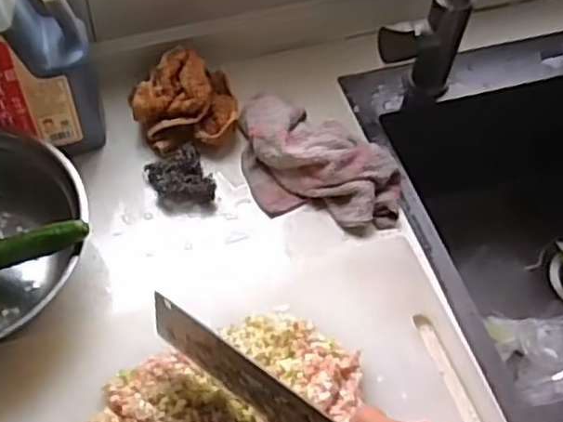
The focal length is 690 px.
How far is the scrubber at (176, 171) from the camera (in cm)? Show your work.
Endpoints: (146, 179), (214, 179)
Real span: about 7.4 cm
Span in the image = 214 - 146 = 68 px
Distance from the camera = focal length * real span / span in the image = 690 * 7.4 / 68 = 75.1 cm
